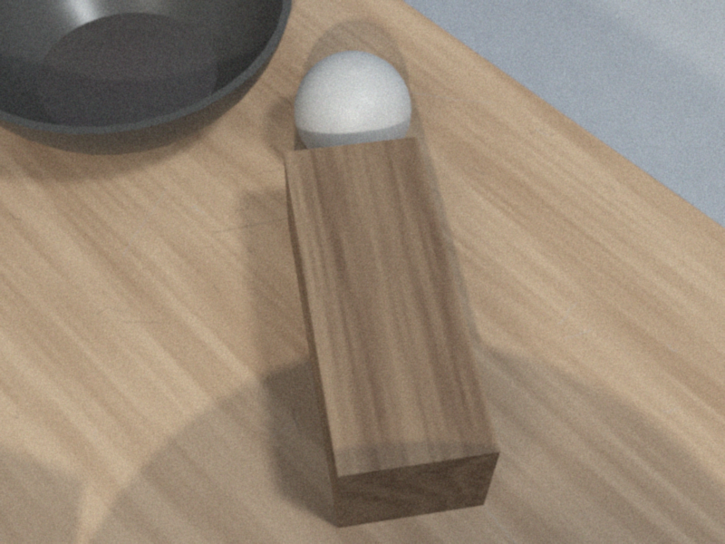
1. When you look at this photo, can you tell me which of the two, the block at (386, 335) or the point at (438, 190), is positioned farther away from the camera that took it?
point at (438, 190)
2. Guess how far the ball at (352, 102) is from the lens. (Unit: mm)
335
3. Could you estimate how far the point at (546, 138) is from the camera (mm)?
376
4. Find the distance between the point at (178, 522) and the block at (386, 335). (Unit: mm)
79
5. At what distance from the camera does the point at (178, 522) appear (mm)?
293
